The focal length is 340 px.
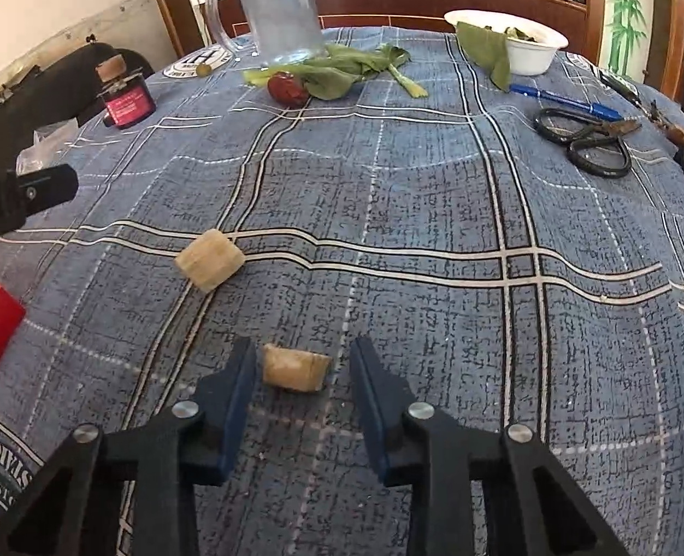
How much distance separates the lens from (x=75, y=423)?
0.112 metres

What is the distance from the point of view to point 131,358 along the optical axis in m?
0.133

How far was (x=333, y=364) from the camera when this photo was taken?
5.01 inches

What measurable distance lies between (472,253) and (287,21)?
30.4cm

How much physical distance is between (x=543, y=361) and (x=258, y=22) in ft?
1.246

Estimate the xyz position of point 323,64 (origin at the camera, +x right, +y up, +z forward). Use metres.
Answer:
(-0.013, 0.214, 0.289)

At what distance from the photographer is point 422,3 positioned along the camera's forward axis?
22.90 inches

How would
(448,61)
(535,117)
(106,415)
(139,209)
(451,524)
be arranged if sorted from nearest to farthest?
(451,524) → (106,415) → (139,209) → (535,117) → (448,61)

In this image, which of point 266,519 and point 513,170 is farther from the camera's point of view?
point 513,170

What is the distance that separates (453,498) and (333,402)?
0.235 ft

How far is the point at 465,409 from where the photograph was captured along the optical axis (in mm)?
111

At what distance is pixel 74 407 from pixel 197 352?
2.98 inches

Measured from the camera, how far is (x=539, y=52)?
245mm

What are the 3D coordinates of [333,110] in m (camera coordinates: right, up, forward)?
(-0.004, 0.136, 0.251)

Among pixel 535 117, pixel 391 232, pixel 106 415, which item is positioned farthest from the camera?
pixel 535 117

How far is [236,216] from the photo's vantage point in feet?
0.601

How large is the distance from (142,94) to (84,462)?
39.8cm

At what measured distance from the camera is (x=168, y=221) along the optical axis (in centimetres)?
18.9

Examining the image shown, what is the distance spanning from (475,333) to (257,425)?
0.302ft

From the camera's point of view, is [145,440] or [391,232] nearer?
[145,440]

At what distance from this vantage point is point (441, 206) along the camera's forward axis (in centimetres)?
17.0

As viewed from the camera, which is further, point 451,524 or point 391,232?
point 391,232

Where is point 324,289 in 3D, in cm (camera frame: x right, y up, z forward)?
(-0.8, -0.5, 14.7)
